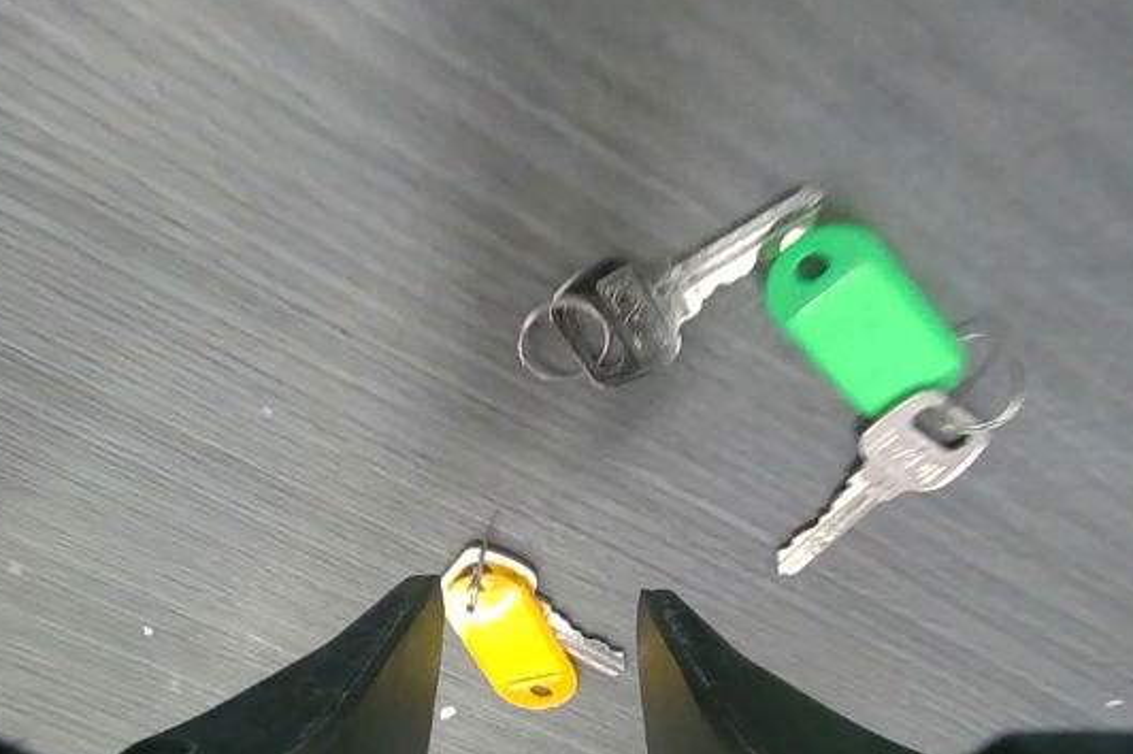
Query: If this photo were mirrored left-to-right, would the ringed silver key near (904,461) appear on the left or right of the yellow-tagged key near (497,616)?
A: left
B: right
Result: A
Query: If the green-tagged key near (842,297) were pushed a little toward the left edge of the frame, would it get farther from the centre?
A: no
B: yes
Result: A
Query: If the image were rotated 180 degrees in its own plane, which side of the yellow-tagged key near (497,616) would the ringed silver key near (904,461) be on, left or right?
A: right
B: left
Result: B
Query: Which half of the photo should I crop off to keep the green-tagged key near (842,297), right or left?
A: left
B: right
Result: A
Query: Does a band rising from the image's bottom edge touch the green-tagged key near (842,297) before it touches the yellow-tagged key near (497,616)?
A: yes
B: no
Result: B
